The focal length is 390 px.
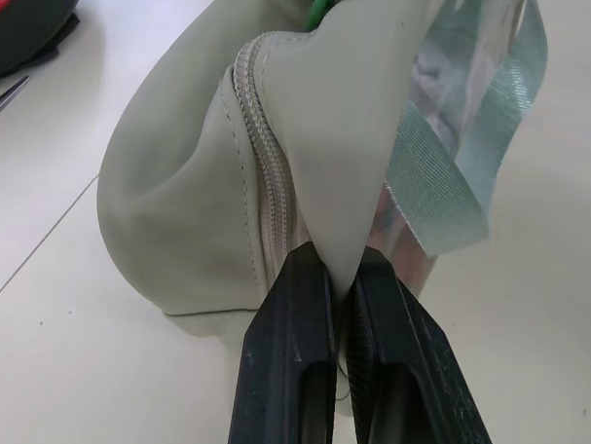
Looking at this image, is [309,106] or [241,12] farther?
[241,12]

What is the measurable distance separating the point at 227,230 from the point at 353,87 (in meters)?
0.049

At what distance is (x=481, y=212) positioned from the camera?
12.5cm

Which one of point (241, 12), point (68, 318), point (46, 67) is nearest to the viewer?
point (241, 12)

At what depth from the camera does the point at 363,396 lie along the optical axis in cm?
6.7

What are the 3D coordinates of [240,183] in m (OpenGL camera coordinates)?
(-0.013, 0.009, -0.093)

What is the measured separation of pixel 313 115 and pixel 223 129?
0.083 feet

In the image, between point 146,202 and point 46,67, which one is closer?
point 146,202

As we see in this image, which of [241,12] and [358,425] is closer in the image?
[358,425]

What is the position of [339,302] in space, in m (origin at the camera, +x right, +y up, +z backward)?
(0.009, -0.016, -0.079)

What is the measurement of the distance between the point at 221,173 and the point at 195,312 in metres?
0.067

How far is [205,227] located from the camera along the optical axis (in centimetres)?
10.0

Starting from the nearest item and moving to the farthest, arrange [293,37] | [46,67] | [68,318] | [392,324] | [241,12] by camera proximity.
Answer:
[392,324] → [293,37] → [241,12] → [68,318] → [46,67]

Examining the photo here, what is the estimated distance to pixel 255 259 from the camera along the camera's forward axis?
0.113m

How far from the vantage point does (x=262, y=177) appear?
0.301 feet

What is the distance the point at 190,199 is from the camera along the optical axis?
9.4 centimetres

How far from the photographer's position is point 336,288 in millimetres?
78

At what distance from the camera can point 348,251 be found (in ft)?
0.243

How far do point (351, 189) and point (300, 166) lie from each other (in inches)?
0.46

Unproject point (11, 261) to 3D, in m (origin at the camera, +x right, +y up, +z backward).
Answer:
(-0.193, -0.027, -0.257)

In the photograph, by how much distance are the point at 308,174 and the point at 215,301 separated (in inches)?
2.90

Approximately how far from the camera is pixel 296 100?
0.254ft
